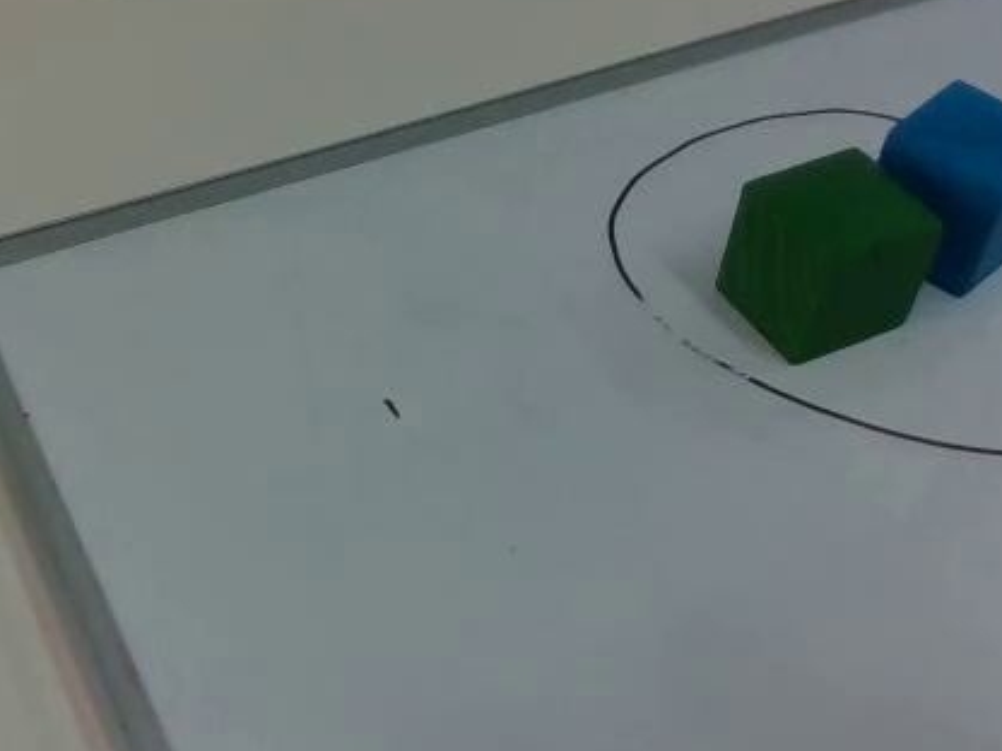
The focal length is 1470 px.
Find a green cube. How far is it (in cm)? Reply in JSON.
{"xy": [832, 246], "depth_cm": 50.1}
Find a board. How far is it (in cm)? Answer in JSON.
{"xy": [490, 595], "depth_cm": 46.9}
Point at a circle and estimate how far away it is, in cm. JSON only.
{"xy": [971, 379], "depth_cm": 53.2}
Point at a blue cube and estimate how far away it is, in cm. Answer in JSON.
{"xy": [967, 152], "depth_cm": 53.1}
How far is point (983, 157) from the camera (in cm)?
52.9
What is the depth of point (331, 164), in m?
0.62
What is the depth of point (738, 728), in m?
0.44
